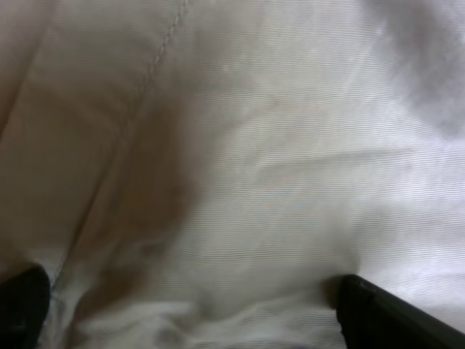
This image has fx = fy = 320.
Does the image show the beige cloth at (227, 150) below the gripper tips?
No
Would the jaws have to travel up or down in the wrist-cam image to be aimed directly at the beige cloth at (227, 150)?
Up
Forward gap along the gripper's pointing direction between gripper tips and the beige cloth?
1.0 cm
